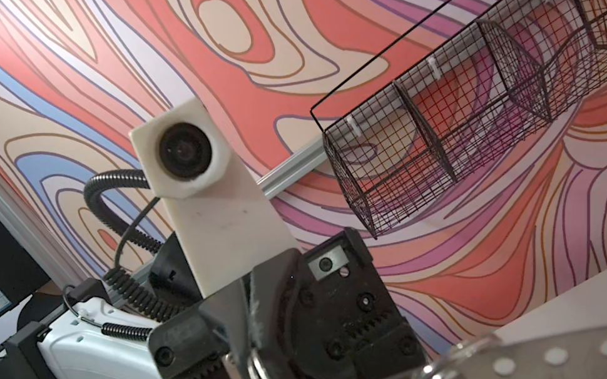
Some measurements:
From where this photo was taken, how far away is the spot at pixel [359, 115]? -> 23.5 inches
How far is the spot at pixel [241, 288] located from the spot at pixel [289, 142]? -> 19.8 inches
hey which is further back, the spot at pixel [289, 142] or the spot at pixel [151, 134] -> the spot at pixel [289, 142]
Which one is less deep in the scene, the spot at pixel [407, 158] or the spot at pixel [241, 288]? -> the spot at pixel [241, 288]
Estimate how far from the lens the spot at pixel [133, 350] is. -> 13.4 inches
